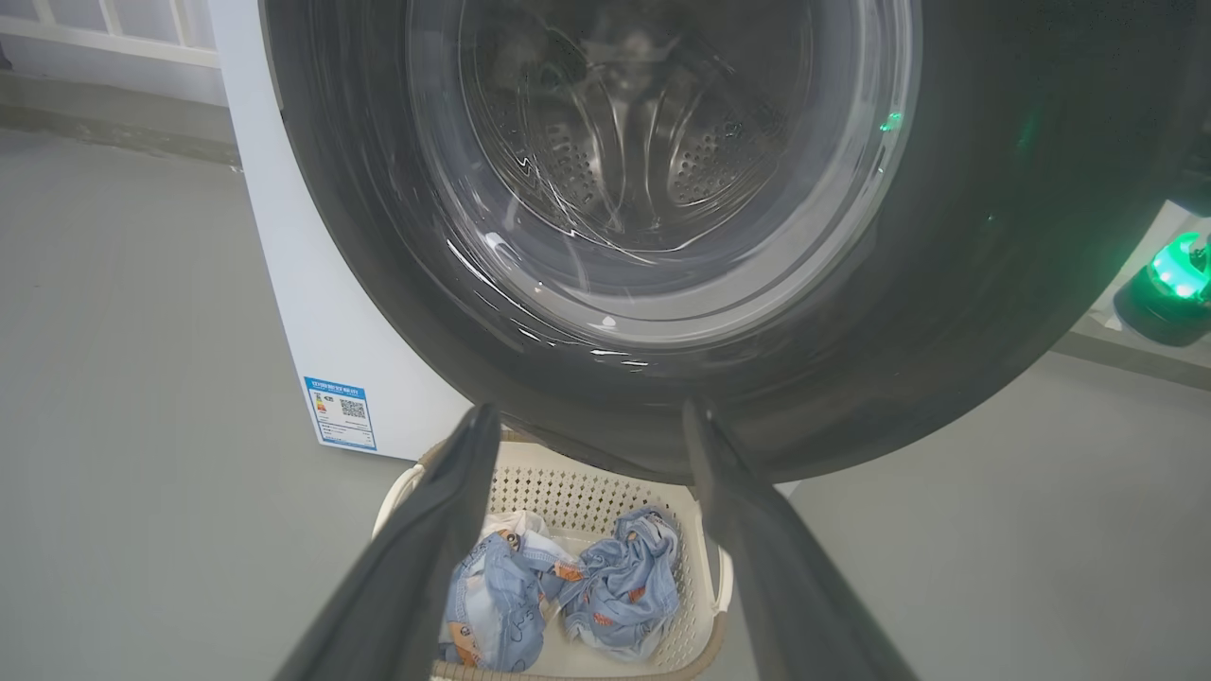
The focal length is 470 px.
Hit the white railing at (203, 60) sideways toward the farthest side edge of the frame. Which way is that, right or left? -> right
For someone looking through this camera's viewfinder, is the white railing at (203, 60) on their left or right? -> left
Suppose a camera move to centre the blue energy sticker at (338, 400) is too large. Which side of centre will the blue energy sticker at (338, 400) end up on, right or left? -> right
